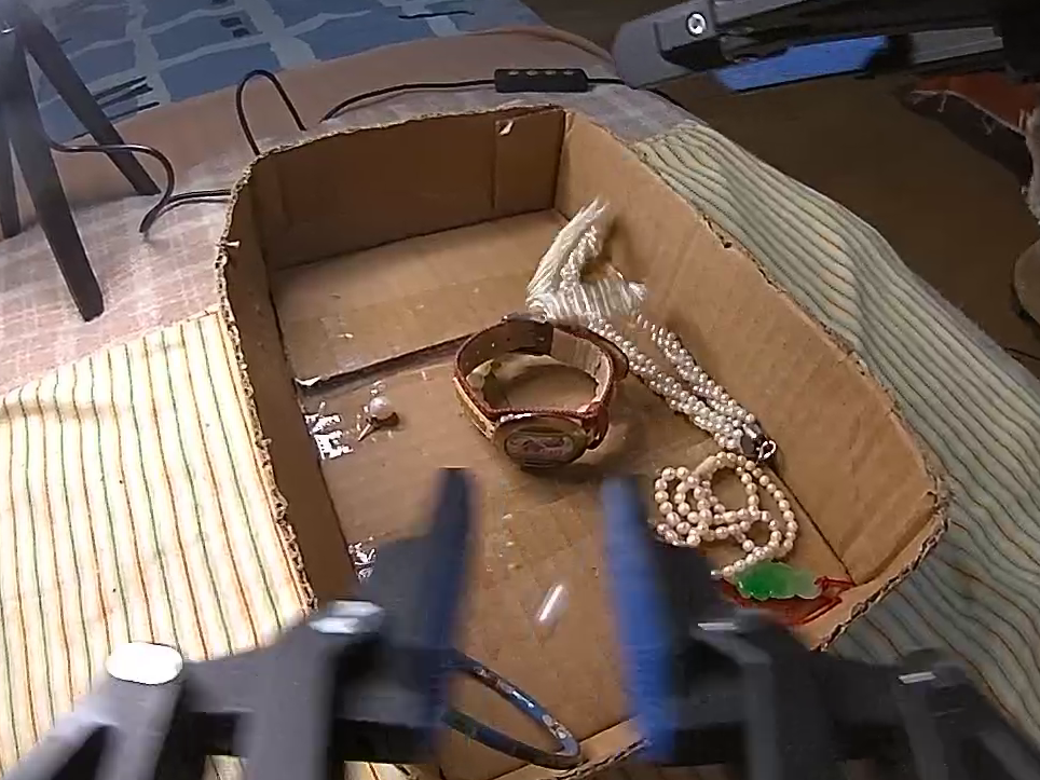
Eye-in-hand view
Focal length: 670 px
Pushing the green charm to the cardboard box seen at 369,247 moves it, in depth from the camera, farther
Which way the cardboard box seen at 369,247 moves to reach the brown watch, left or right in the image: right.
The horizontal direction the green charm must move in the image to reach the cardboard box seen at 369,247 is left.
